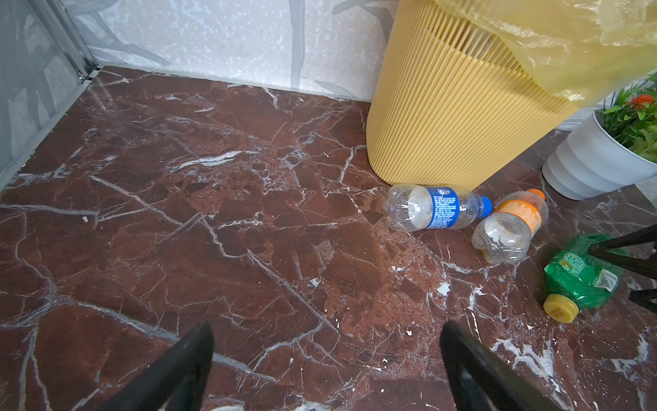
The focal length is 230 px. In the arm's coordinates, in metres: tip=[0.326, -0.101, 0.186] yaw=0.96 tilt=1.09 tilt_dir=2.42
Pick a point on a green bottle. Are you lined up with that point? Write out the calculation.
Green bottle: pixel (580, 278)
Spot straight below the gripper: (291, 363)
Error right in the image ≈ 0.372 m
Error up in the image ≈ 0.084 m
Image right, in the arm's axes = (cos(yaw), sin(yaw)) = (cos(0.96), sin(0.96)) = (0.574, 0.819)
Image up, in the arm's axes = (-sin(yaw), cos(yaw)) = (-0.819, 0.574)
Move = error right · image right + error up · image up = 0.372 · (0.574, 0.819) + 0.084 · (-0.819, 0.574) = (0.145, 0.353) m
Goal = tip + move = (0.326, -0.101) + (0.145, 0.353) = (0.471, 0.252) m
Distance to move = √(0.145² + 0.353²) = 0.382 m
Lined up (within 0.02 m)? 0.382 ≥ 0.02, so no
